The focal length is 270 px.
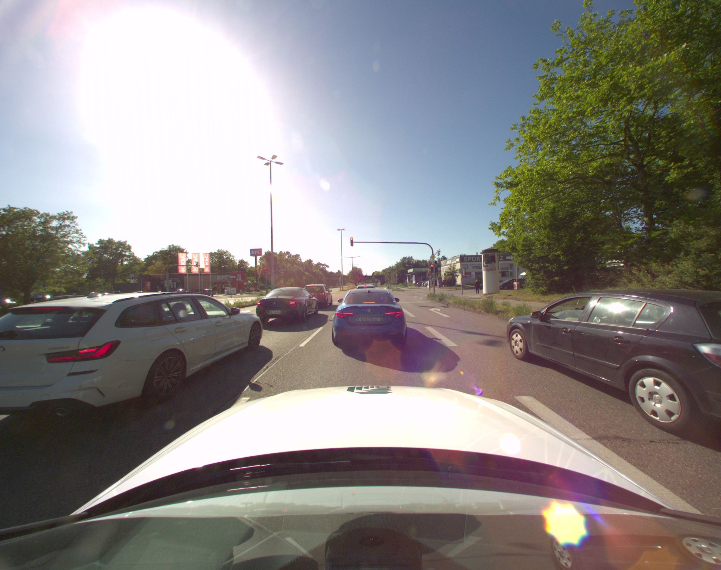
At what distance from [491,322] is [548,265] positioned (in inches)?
316

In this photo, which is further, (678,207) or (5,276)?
(5,276)

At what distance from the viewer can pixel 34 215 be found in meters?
21.3

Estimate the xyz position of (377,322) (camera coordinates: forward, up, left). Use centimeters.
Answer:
(626, -89, -27)

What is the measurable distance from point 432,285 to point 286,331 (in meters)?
55.6

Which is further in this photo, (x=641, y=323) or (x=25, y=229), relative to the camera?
(x=25, y=229)

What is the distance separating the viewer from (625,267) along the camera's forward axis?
11.9 metres

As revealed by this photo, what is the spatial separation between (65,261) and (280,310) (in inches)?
1004

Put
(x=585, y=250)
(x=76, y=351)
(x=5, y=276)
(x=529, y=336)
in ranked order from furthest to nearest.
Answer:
1. (x=5, y=276)
2. (x=585, y=250)
3. (x=529, y=336)
4. (x=76, y=351)

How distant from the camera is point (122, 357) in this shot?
3.06m

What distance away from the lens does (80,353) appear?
114 inches

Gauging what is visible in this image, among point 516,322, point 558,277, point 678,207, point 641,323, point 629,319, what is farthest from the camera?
point 558,277

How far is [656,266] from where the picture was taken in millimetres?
10190

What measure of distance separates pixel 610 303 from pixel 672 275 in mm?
9709

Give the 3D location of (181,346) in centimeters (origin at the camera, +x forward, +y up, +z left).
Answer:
(391, -90, 267)

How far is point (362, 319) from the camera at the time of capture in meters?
6.30

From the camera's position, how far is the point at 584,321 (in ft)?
12.8

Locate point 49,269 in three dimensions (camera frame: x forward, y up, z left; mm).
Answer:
(21259, 1087, 24913)

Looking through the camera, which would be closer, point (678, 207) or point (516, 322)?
point (516, 322)

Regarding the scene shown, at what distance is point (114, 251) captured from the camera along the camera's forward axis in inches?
3092

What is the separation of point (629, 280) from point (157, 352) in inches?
639

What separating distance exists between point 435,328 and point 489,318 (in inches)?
154

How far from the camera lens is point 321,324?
406 inches
